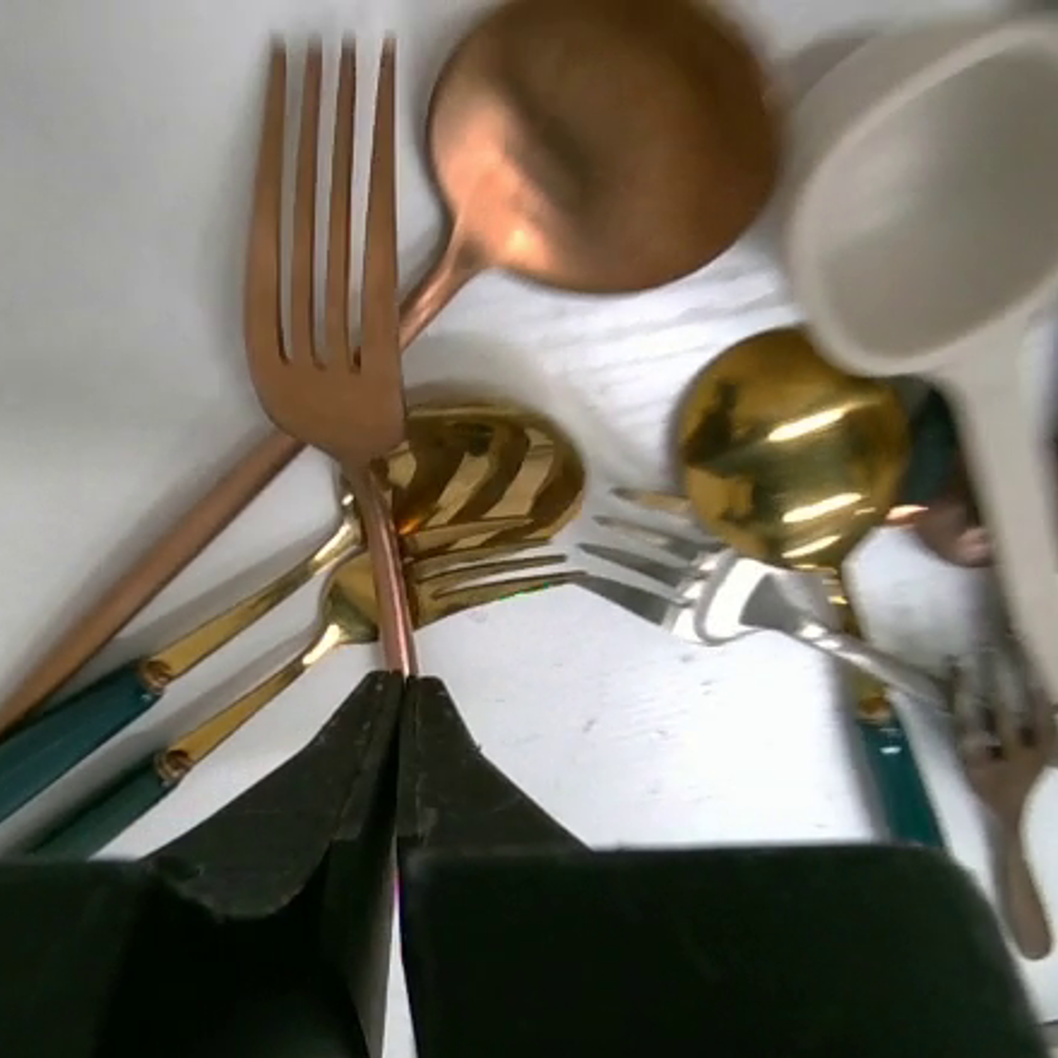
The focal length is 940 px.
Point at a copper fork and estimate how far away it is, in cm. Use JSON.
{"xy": [335, 395], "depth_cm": 15.4}
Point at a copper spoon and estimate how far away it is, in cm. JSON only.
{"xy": [602, 133], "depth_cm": 13.3}
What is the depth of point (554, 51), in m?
0.128
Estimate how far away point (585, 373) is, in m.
0.167
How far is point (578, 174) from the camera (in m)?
0.137
